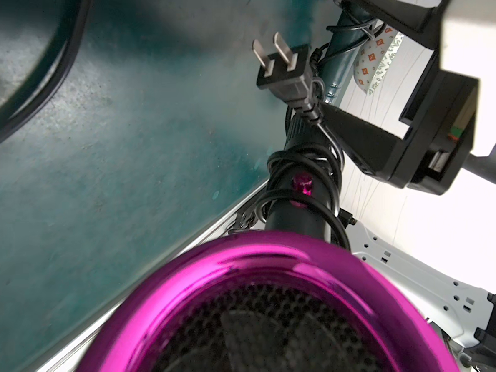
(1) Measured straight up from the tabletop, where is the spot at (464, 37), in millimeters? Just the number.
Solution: 130
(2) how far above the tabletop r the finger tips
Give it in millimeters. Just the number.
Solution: 129
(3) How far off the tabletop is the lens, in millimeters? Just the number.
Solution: 129
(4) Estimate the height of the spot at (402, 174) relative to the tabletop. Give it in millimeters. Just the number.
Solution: 141
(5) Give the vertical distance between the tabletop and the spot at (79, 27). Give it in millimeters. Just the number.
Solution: 0
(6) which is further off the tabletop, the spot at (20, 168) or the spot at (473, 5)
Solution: spot at (473, 5)
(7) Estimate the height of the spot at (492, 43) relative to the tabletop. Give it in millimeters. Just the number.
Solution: 137
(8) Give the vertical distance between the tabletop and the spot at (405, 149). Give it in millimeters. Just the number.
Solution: 136
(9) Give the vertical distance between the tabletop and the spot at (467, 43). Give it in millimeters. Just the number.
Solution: 132
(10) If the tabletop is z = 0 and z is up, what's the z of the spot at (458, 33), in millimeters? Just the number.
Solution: 128
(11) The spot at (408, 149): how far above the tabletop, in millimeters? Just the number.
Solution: 137
